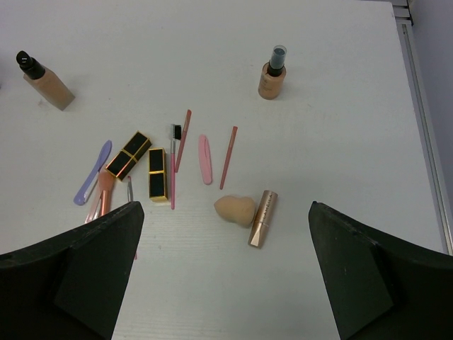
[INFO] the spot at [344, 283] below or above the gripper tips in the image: below
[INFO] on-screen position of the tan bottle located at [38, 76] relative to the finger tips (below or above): above
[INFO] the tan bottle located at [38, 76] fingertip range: 15 in
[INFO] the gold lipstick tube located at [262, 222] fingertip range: 9 in
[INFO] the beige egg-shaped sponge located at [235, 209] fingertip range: 9 in
